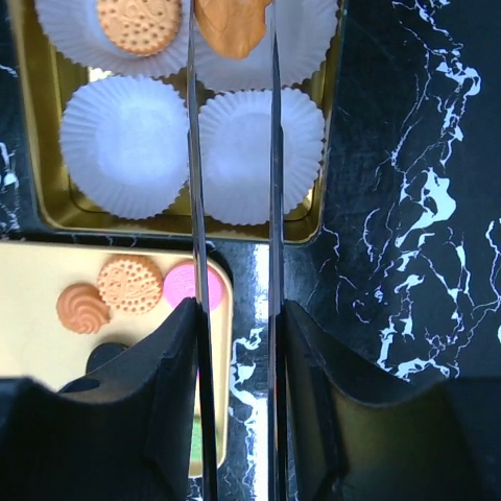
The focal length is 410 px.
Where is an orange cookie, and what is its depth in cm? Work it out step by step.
Location: (231, 27)
Edges: (199, 30), (265, 30)
Size in the image = 265 - 199 = 66 px
Actual size ~ 3.1 cm
Depth = focal length * actual size / size in the image = 410 * 3.1 / 66 = 19.3 cm
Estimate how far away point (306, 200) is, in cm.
26.6
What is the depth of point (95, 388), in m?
0.07
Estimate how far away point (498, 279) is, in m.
0.30
